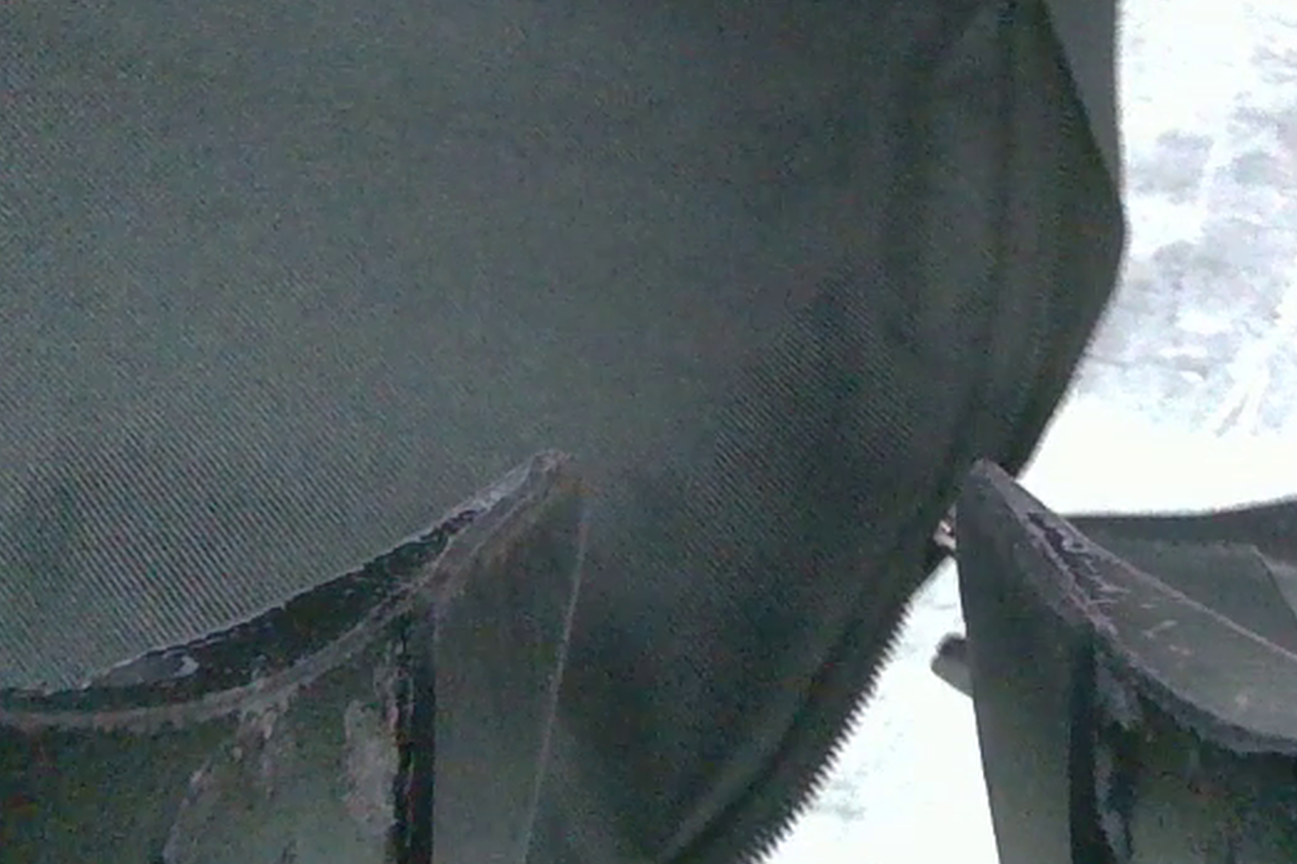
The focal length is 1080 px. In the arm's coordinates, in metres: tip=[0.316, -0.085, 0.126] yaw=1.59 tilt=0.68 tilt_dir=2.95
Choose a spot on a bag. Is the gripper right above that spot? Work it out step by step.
Bag: pixel (414, 113)
Going straight down, the gripper lands at: (729, 373)
Error right in the image ≈ -0.055 m
Error up in the image ≈ 0.048 m
Image right, in the arm's axes = (cos(yaw), sin(yaw)) = (cos(1.59), sin(1.59)) = (-0.019, 1.000)
Image up, in the arm's axes = (-sin(yaw), cos(yaw)) = (-1.000, -0.019)
Move = error right · image right + error up · image up = -0.055 · (-0.019, 1.000) + 0.048 · (-1.000, -0.019) = (-0.047, -0.056) m
Goal = tip + move = (0.316, -0.085) + (-0.047, -0.056) = (0.269, -0.141) m
Distance to move = √((-0.047)² + (-0.056)²) = 0.073 m
Lined up (within 0.02 m)? 0.073 ≥ 0.02, so no
